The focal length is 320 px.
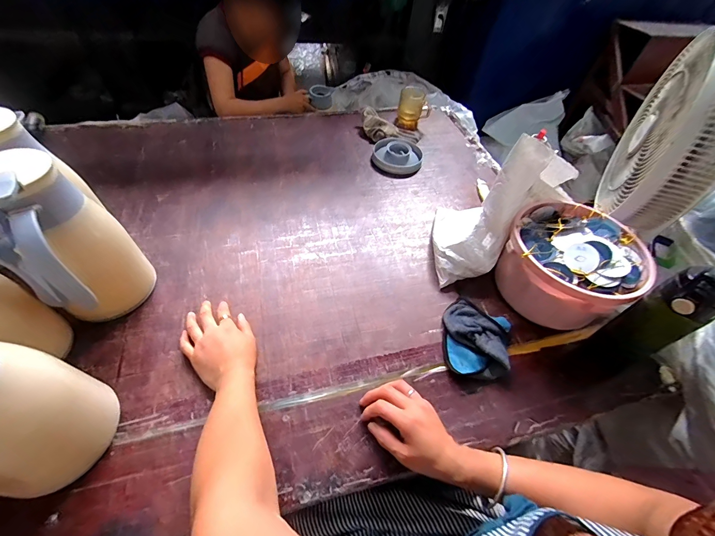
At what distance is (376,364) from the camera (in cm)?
52.6

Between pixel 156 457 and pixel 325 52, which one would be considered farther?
pixel 325 52

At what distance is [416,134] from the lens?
0.98 metres

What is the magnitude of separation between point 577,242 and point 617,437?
45.7 centimetres

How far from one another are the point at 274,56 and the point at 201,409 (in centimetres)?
135.9

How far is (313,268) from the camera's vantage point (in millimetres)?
637

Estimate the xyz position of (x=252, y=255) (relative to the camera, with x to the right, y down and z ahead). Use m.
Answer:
(-0.210, -0.024, 0.646)

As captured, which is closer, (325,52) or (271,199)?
(271,199)

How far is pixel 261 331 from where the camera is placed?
21.61 inches

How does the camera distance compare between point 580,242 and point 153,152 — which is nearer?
point 580,242

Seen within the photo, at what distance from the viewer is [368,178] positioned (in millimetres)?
834

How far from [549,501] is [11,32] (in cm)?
286.0

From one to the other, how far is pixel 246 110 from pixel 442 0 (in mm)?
1337

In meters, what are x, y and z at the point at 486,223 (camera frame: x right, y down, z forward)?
(0.242, -0.084, 0.604)

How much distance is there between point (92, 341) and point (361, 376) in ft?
1.45

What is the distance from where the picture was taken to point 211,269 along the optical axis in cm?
62.4

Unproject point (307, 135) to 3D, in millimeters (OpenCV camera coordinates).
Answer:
(-145, -383, 927)

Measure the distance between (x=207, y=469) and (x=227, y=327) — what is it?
0.760 ft

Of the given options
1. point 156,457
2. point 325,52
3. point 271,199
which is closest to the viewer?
point 156,457

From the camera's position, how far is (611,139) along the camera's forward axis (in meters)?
1.60

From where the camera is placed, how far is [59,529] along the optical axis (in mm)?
378

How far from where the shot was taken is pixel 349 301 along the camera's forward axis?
59.9 centimetres

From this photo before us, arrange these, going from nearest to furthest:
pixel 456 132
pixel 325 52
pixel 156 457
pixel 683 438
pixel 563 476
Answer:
pixel 563 476, pixel 156 457, pixel 683 438, pixel 456 132, pixel 325 52
